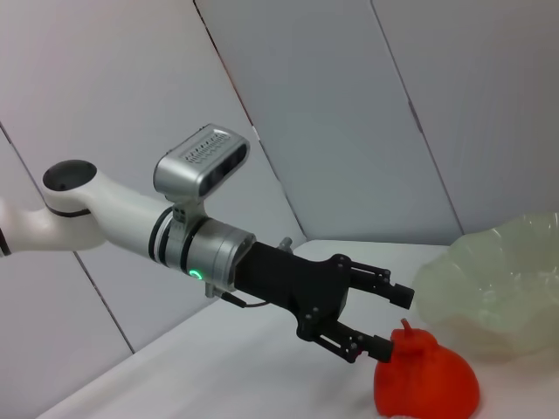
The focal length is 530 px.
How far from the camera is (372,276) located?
0.46 m

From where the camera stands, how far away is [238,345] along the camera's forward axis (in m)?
0.76

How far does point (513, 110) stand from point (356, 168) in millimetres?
304

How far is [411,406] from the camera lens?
423mm

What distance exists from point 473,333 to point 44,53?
0.77m

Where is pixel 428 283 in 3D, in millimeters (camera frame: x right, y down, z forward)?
(153, 78, 569)

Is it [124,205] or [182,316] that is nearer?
[124,205]

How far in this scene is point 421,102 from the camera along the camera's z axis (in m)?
0.70

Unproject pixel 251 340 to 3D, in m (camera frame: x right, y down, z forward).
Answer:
(-0.048, 0.186, 0.754)

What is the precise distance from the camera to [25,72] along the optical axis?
2.781 ft

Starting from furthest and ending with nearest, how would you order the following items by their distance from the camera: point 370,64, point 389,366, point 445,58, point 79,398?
point 79,398 > point 370,64 > point 445,58 > point 389,366

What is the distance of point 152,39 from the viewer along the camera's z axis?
94.9 centimetres

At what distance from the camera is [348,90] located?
2.604 ft

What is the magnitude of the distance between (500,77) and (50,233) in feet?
1.70

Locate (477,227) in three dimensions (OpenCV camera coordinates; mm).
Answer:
(267, 23, 739)

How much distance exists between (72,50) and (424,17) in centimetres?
57.3

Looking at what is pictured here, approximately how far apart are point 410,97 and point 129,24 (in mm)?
518

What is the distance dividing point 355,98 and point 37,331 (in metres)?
0.62

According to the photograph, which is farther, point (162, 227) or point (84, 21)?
point (84, 21)

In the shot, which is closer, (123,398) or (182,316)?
(123,398)

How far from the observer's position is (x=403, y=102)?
0.73 m

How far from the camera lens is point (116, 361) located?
91.6cm

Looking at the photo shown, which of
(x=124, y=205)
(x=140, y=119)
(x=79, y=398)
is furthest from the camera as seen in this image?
(x=140, y=119)
